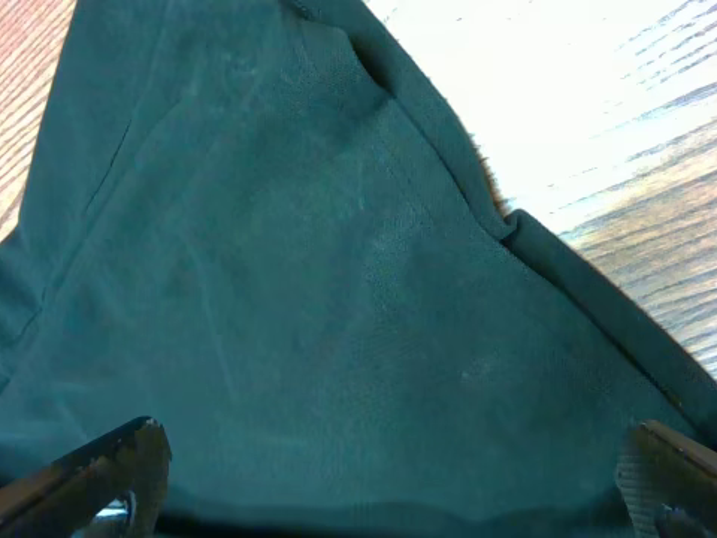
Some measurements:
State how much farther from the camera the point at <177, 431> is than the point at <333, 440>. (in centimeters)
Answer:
3.9 centimeters.
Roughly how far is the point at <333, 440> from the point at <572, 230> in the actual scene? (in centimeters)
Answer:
14.7 centimeters.
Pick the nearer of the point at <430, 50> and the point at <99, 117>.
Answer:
The point at <430, 50>.
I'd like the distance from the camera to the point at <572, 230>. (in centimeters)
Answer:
17.7 centimeters.
